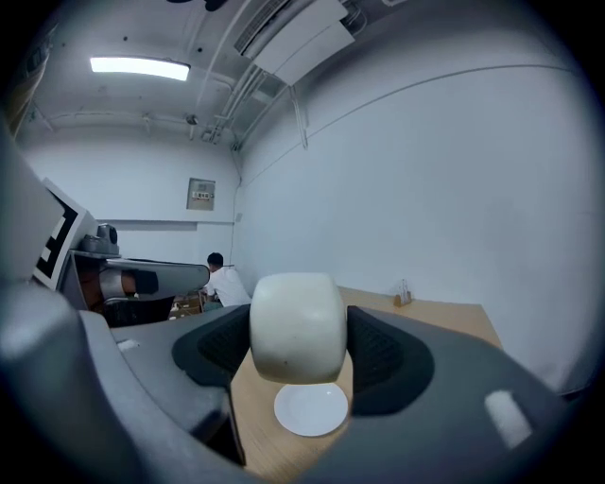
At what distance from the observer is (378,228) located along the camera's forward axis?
77.4cm

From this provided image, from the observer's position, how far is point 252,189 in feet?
6.246

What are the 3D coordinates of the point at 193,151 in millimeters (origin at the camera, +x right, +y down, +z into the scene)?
(-1720, -1376, 1741)

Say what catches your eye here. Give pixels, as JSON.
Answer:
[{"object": "cream cup", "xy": [299, 327]}]

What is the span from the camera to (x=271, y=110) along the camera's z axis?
1.560 m

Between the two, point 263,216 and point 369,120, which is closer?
point 369,120

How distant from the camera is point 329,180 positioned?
101.5 cm

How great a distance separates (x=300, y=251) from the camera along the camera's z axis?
4.106ft

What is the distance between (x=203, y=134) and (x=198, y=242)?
1.717m

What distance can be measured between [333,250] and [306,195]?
0.522m

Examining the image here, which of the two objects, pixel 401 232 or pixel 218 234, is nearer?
pixel 401 232

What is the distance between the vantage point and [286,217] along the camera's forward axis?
1.379 meters

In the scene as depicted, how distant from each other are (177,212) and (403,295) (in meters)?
2.627

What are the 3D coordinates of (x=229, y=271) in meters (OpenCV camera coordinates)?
(-0.758, 0.348, 1.381)

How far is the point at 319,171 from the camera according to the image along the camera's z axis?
1075mm

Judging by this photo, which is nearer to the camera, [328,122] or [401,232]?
[401,232]

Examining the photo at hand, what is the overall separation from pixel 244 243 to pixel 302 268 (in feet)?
4.123

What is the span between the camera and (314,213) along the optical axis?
1.128 meters
